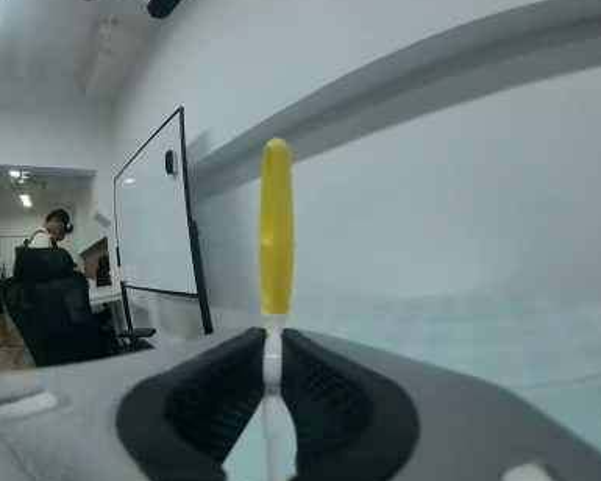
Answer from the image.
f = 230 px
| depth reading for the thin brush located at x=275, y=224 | 10 centimeters |
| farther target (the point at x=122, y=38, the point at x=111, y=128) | The point at x=111, y=128 |
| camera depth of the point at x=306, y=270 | 105 centimeters |
